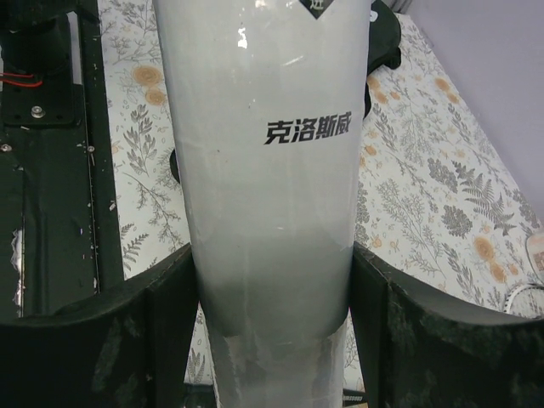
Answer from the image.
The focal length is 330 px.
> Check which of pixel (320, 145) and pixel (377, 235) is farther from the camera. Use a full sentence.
Between pixel (320, 145) and pixel (377, 235), the more distant from the lens is pixel (377, 235).
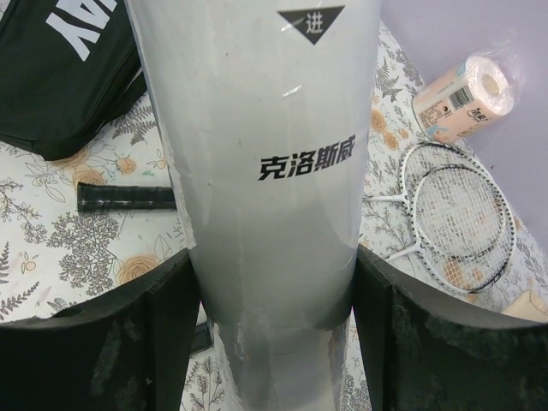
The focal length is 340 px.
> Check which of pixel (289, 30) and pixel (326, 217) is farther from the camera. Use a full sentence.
Between pixel (289, 30) and pixel (326, 217), the more distant from the lens is pixel (326, 217).
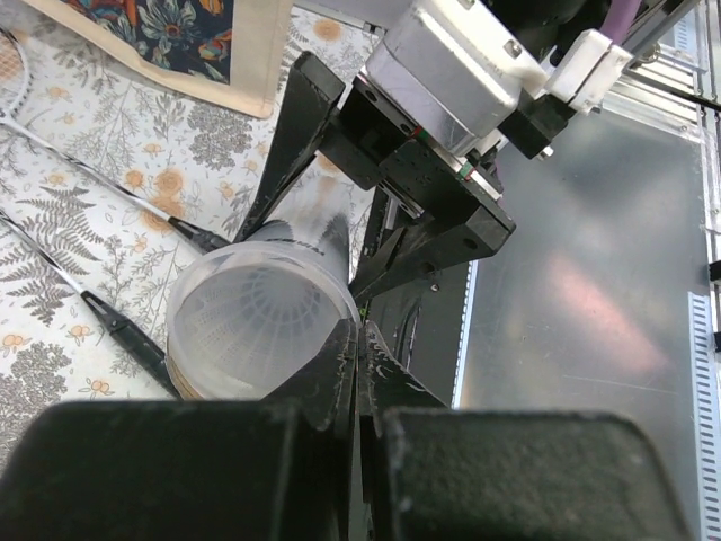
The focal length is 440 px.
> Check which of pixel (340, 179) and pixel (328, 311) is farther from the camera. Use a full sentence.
Between pixel (340, 179) and pixel (328, 311), the more distant from the lens is pixel (340, 179).
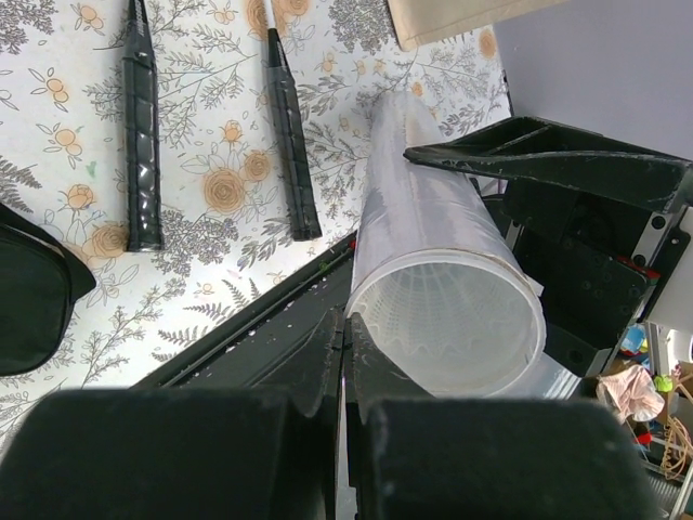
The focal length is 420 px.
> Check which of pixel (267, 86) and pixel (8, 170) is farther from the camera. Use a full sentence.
Between pixel (267, 86) and pixel (8, 170), the more distant from the lens is pixel (267, 86).
